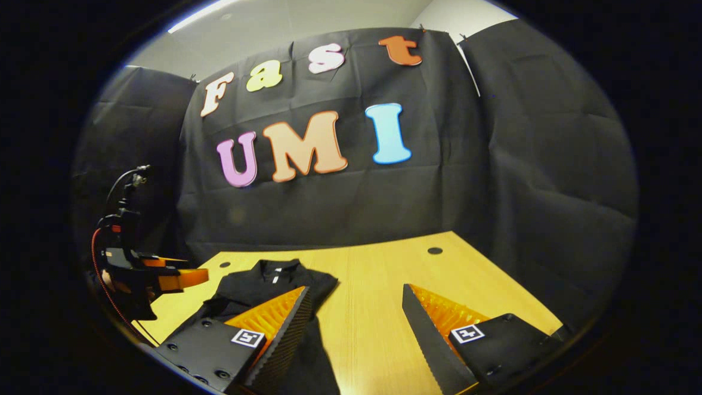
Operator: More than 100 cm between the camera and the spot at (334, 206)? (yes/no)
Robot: No
